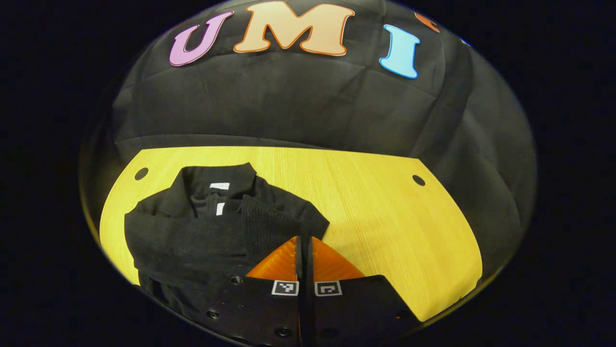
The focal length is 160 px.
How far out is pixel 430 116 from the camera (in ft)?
1.234

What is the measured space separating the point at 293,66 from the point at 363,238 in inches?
19.84

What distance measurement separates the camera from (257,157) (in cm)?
34.1

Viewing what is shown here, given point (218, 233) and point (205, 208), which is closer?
point (218, 233)

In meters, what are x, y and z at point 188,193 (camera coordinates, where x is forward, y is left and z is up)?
(0.215, 0.219, -0.039)

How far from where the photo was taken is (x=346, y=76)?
348 millimetres

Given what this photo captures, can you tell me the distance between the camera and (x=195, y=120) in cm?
41.5

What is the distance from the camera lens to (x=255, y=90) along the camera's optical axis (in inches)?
15.04

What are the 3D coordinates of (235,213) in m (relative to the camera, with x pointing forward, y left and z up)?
(0.192, 0.102, -0.061)

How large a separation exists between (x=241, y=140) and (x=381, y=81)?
51.5 centimetres

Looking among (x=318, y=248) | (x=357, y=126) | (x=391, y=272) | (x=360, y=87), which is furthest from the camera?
(x=357, y=126)

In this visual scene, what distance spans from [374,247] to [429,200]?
24.5cm

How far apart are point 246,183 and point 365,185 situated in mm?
245

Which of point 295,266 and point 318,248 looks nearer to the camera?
point 295,266

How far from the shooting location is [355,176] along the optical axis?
1.108 ft

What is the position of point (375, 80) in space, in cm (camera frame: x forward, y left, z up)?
(34.4, -20.3, 32.4)

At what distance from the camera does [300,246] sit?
0.107 m

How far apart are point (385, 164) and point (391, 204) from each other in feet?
0.557

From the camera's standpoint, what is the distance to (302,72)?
0.347m

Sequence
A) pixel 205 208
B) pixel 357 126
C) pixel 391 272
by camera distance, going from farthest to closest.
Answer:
pixel 357 126, pixel 205 208, pixel 391 272

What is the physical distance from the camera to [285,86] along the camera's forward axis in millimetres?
377

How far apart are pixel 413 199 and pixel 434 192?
0.445 ft
